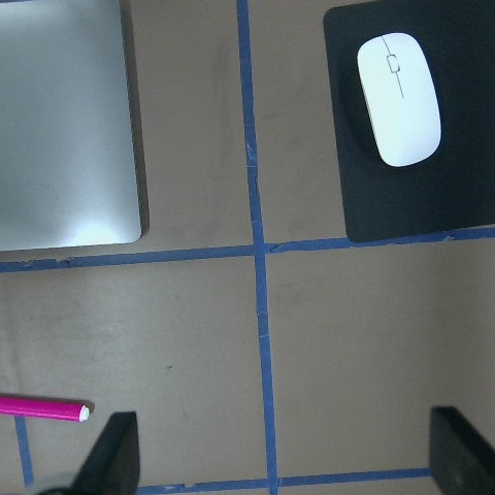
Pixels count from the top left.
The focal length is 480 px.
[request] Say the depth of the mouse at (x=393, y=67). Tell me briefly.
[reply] Close to 40.1 centimeters.
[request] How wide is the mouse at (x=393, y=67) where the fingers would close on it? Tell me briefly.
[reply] 5.8 centimeters
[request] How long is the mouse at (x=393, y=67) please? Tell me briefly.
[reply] I make the mouse at (x=393, y=67) about 11.3 centimeters.
